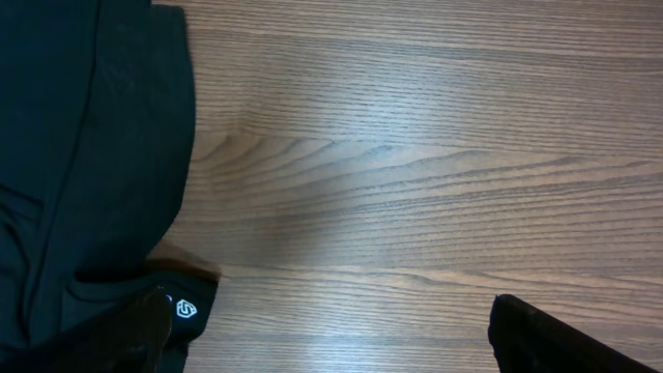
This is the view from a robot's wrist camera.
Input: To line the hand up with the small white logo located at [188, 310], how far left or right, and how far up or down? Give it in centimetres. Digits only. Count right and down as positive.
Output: [-13.4, 16.7]
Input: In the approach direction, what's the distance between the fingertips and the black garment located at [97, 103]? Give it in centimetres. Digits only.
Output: 21.6
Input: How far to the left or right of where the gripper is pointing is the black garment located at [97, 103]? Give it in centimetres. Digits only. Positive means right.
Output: -20.0
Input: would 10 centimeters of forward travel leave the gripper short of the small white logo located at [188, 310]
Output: Yes.
